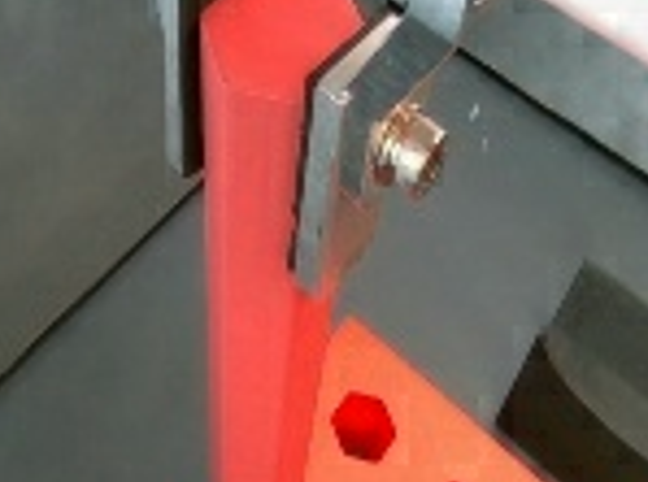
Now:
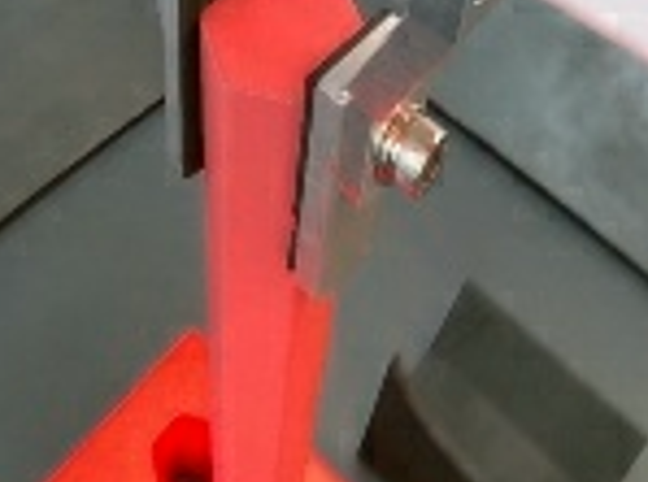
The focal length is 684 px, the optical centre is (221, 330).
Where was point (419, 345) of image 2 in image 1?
[541, 320]
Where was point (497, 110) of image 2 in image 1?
[593, 101]
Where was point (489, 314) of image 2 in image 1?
[608, 289]
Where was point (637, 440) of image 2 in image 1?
out of view
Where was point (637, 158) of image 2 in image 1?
out of view
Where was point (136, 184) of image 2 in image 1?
hidden
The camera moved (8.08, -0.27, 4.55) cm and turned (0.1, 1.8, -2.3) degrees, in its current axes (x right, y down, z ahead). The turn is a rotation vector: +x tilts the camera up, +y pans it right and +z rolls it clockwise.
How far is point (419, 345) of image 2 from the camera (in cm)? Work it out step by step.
Same point in image 1: (541, 320)
Lens distortion: small
Without the rotation = (541, 320) rotated by (-0.1, -1.8, 2.3) degrees = (515, 334)
Parallax in x = 515 - 419 = 96 px
Pixels from centre = 515 - 221 = 294 px
Depth = (focal length · move right - pixels from centre · move ahead) / parallax = (684 · 8.08 - 294 · 4.55) / 96 = (5526.72 - 1337.7) / 96 = 4189.02 / 96 = 43.6 cm
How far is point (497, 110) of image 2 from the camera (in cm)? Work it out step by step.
Same point in image 1: (593, 101)
Lens distortion: small, but non-square pixels can throw off triangulation
Depth ≈ 51.2 cm
